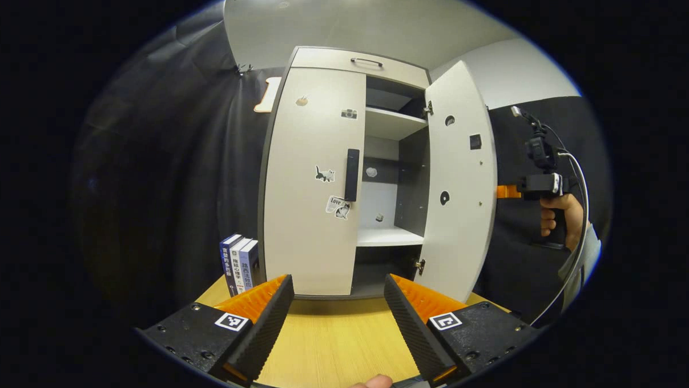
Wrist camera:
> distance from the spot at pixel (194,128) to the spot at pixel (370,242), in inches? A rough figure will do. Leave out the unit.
33
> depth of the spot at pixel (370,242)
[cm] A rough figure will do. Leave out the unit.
51
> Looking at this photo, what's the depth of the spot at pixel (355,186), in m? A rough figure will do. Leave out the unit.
0.43
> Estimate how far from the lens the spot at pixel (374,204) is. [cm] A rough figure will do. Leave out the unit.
78
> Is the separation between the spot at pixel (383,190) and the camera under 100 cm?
yes
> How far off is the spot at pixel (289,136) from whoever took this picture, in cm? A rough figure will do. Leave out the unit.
43
